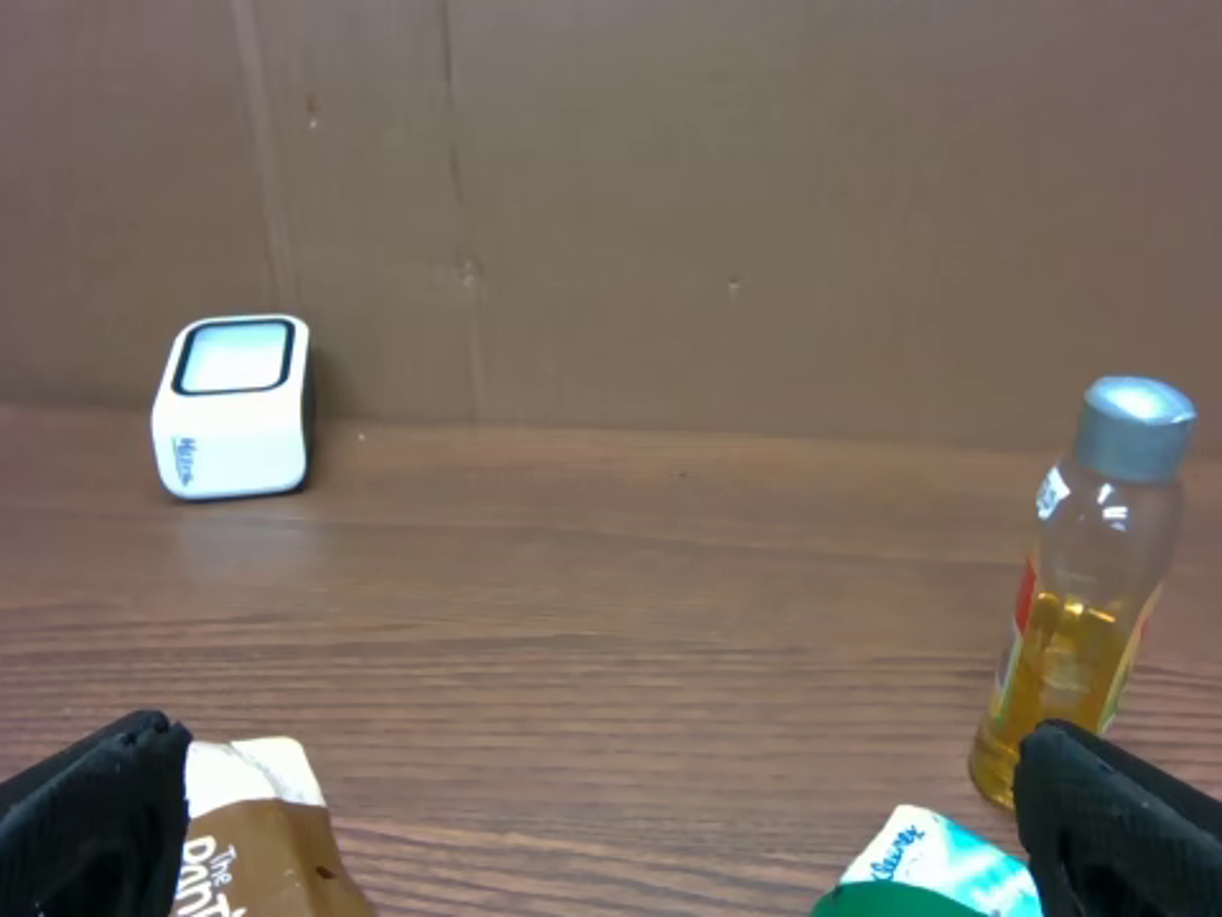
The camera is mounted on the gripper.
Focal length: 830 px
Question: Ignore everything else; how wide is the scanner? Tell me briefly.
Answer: Maybe 9.3 cm.

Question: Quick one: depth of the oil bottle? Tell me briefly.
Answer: Roughly 27.4 cm from the viewpoint.

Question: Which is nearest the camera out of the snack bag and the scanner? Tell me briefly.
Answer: Going with the snack bag.

